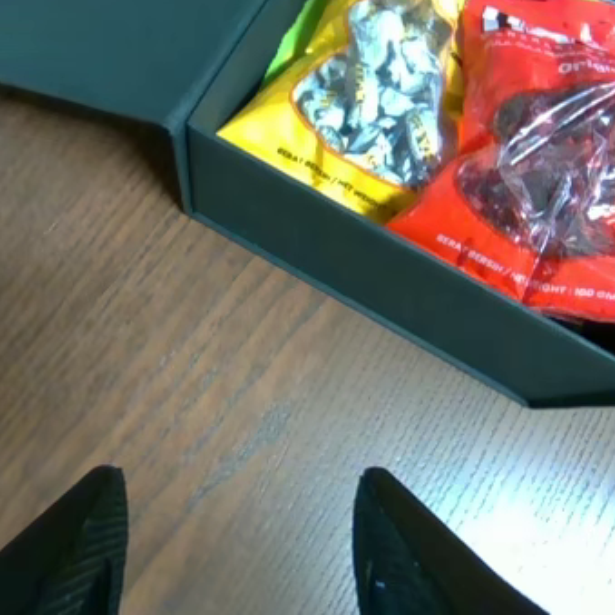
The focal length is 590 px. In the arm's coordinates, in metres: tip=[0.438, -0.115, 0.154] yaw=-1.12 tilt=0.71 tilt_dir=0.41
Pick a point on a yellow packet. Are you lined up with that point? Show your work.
Yellow packet: at (351, 118)
Where the gripper would land, going straight down: (222, 463)
Offset right in the picture: about 0.048 m
Offset up in the picture: about 0.130 m
Picture right, in the arm's axes = (cos(yaw), sin(yaw)) = (cos(-1.12), sin(-1.12)) = (0.436, -0.900)
Picture up, in the arm's axes = (-sin(yaw), cos(yaw)) = (0.900, 0.436)
Move = offset right * picture right + offset up * picture up = 0.048 * (0.436, -0.900) + 0.130 * (0.900, 0.436) = (0.138, 0.013) m
New position = tip + move = (0.438, -0.115) + (0.138, 0.013) = (0.576, -0.102) m
Distance to move = sqrt(0.138^2 + 0.013^2) = 0.139 m
Lined up (within 0.02 m)? 0.139 >= 0.02, so no
